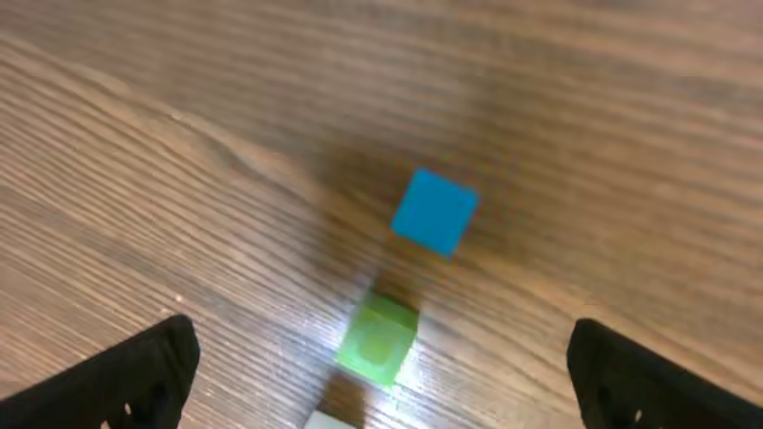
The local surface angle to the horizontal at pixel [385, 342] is 3°.
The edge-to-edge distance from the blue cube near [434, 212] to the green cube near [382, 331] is 30 mm.
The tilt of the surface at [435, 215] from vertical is 86°.
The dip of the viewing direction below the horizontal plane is 84°.
